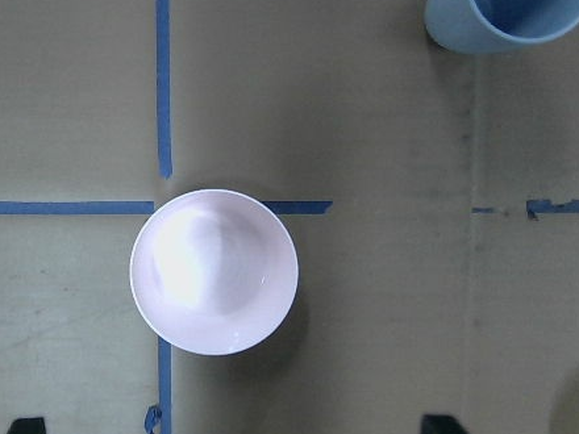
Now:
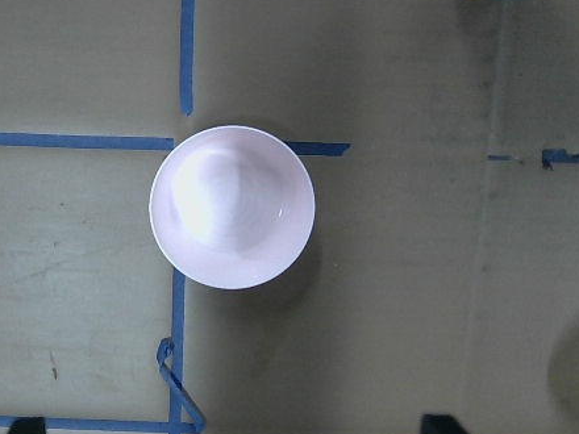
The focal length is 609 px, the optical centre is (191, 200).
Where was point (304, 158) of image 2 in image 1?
[286, 218]
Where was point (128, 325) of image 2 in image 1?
[114, 394]
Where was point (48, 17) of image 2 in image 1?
[24, 86]
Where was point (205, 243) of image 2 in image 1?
[189, 307]
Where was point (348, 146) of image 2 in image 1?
[330, 204]
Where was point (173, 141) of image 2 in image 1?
[153, 204]
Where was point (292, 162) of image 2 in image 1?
[273, 223]
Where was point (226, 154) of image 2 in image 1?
[208, 216]
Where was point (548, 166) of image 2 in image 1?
[533, 217]
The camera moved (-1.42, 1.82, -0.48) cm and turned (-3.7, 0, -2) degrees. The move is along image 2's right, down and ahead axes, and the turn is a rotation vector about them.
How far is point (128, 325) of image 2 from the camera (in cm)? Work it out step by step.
Same point in image 1: (114, 394)
Lens distortion: small
Corrected for the turn = (114, 394) rotated by (3.7, 0, 2) degrees = (109, 349)
Shift in y = 349 − 325 = 24 px
Pixels from centre = 349 − 200 = 149 px
Depth = (focal length × move down − pixels from centre × move ahead) ÷ shift = (609 × 1.82 − 149 × (-0.48)) ÷ 24 = (1108.38 − (-71.52)) ÷ 24 = 1179.9 ÷ 24 = 49.2 cm
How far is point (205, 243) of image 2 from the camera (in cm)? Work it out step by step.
Same point in image 1: (189, 307)
Lens distortion: small
Corrected for the turn = (189, 307) rotated by (3.7, 0, 2) degrees = (186, 267)
Shift in y = 267 − 243 = 24 px
Pixels from centre = 267 − 200 = 67 px
Depth = (focal length × move down − pixels from centre × move ahead) ÷ shift = (609 × 1.82 − 67 × (-0.48)) ÷ 24 = (1108.38 − (-32.16)) ÷ 24 = 1140.54 ÷ 24 = 47.5 cm
